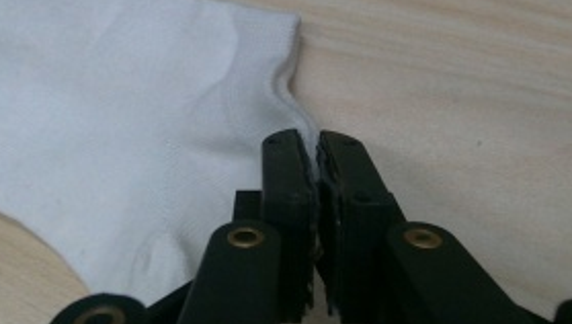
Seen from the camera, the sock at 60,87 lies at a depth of 11.8 centimeters.
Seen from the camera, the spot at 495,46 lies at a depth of 12.3 centimeters.
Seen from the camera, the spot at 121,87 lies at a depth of 11.4 centimeters.
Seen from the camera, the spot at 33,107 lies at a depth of 11.7 centimeters.
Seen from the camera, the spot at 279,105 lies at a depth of 9.9 centimeters.
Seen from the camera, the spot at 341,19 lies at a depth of 13.1 centimeters.
